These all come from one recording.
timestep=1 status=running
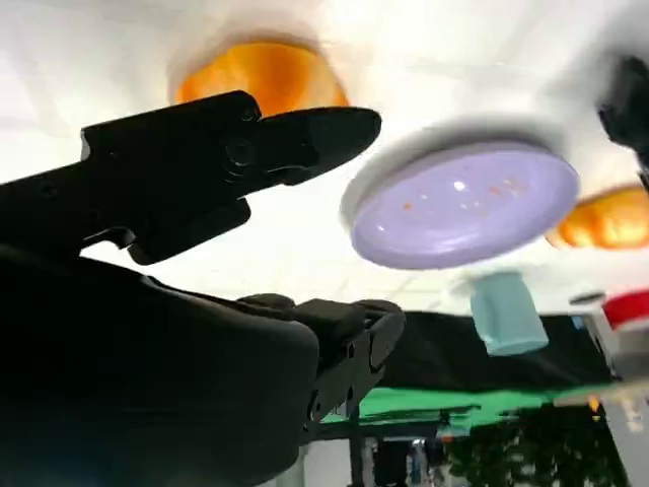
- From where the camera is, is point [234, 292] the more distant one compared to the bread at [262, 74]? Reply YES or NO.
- YES
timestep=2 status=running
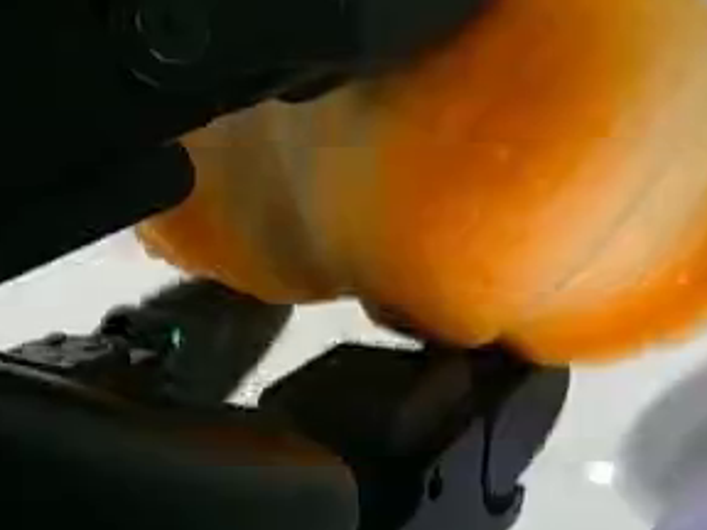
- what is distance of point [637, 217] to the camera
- Approximately 112 mm
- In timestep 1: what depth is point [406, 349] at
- Approximately 747 mm
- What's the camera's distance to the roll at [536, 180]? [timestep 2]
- Approximately 106 mm
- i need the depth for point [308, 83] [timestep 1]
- Approximately 200 mm
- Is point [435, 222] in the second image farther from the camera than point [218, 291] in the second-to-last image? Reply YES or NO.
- NO
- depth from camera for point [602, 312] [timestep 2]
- Approximately 119 mm
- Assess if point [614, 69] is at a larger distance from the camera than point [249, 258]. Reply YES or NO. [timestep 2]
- NO
